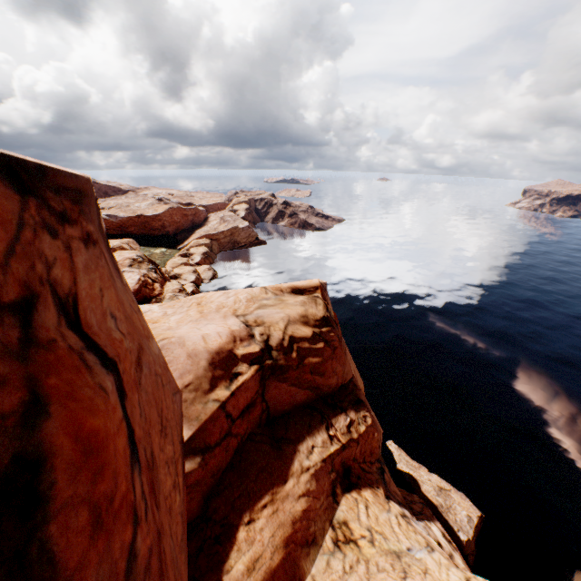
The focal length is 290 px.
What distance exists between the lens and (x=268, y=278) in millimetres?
71250

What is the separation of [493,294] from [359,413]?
6497 cm

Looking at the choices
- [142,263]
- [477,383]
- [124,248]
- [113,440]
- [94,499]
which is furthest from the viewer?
[124,248]

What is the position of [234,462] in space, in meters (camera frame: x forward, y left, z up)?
(12.06, 2.32, -7.14)

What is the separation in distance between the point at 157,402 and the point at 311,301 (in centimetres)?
1480

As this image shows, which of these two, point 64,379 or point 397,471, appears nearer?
point 64,379

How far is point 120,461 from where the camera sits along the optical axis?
100 inches

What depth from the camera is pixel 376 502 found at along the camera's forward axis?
13.8 meters

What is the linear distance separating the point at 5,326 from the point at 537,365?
191 ft

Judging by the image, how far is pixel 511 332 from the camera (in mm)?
51625

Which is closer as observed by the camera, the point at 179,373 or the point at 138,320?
the point at 138,320

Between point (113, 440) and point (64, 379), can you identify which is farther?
point (113, 440)

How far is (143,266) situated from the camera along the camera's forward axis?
5503 centimetres

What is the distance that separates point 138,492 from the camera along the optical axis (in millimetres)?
2814

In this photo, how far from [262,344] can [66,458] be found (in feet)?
44.4

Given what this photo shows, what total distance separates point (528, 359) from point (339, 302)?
32.0m

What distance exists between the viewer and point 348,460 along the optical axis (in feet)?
48.3

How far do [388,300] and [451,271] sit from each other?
28377 millimetres

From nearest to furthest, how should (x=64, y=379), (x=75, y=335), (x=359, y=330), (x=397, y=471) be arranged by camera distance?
(x=64, y=379) → (x=75, y=335) → (x=397, y=471) → (x=359, y=330)

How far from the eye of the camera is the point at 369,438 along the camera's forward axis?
15.5 m

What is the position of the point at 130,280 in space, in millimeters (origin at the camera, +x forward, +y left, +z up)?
(49812, 27475, 1790)

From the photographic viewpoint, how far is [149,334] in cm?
660

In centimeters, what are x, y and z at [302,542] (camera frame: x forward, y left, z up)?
(1133, -48, -982)
